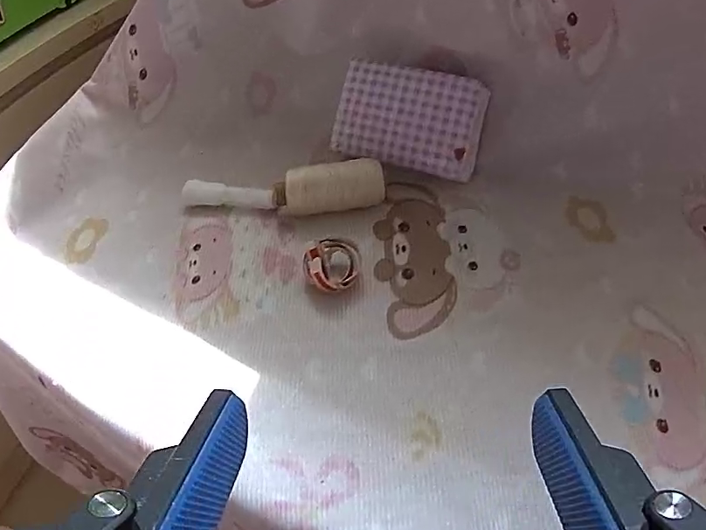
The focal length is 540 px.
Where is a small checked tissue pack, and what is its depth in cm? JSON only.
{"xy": [403, 116], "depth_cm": 26.6}
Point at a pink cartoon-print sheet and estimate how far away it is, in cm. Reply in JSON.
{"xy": [699, 226], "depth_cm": 25.9}
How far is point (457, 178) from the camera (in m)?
0.268
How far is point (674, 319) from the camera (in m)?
0.217
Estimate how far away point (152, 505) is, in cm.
7.5
